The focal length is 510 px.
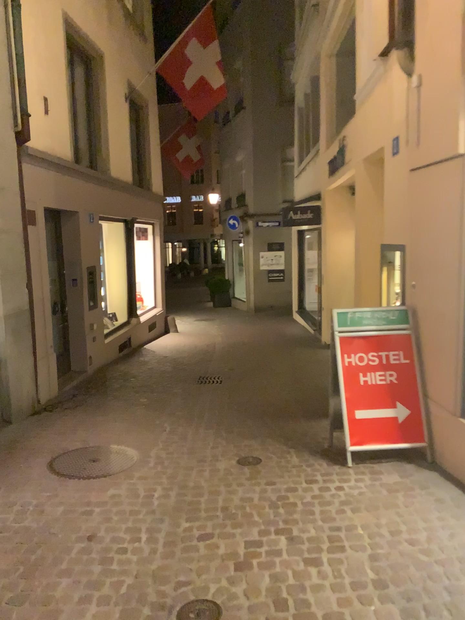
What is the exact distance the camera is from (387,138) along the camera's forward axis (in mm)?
4395

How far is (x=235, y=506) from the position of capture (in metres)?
3.30

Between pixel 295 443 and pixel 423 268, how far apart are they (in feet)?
5.96

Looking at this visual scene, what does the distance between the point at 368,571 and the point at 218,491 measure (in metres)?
1.28

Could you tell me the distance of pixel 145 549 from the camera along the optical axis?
2.83 metres

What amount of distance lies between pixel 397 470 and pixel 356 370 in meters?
0.77

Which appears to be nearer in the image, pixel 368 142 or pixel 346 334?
pixel 346 334

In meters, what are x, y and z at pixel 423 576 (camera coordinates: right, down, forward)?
(0.91, 1.29, 2.43)

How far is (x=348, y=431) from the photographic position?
3895mm

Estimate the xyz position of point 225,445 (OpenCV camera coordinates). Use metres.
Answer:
(-0.05, 1.24, 4.47)

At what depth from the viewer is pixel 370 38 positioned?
4.58 meters

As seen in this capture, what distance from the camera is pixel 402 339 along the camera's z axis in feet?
13.1

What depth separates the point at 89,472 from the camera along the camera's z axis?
389 cm

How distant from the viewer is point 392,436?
3.93 metres

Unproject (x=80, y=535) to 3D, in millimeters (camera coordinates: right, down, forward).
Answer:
(-882, 1350, 2986)

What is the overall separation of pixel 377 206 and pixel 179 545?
3463mm

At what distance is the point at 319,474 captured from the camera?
3736 millimetres

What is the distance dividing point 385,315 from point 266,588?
94.1 inches

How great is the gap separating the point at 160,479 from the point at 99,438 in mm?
1100
